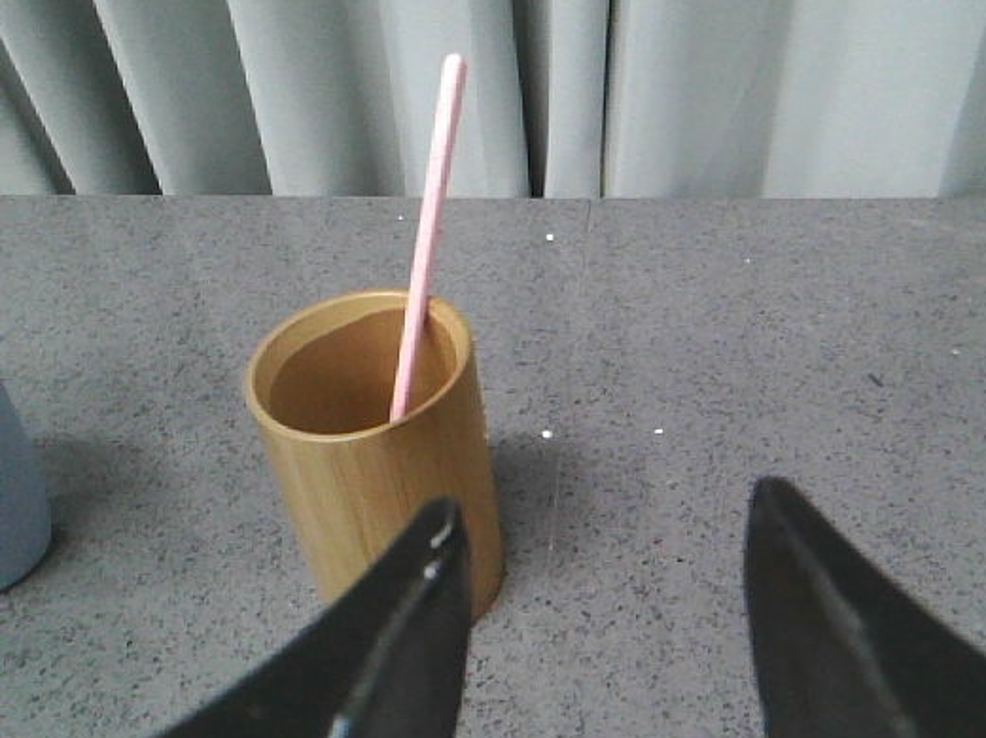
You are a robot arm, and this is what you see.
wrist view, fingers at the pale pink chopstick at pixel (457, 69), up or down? up
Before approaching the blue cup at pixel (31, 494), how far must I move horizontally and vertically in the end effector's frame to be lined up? 25.3 cm to the left, 15.1 cm down
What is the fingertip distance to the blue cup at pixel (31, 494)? around 39.0 cm
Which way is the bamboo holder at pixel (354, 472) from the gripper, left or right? left
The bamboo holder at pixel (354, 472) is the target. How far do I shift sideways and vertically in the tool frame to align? 8.5 cm to the left, 9.0 cm down
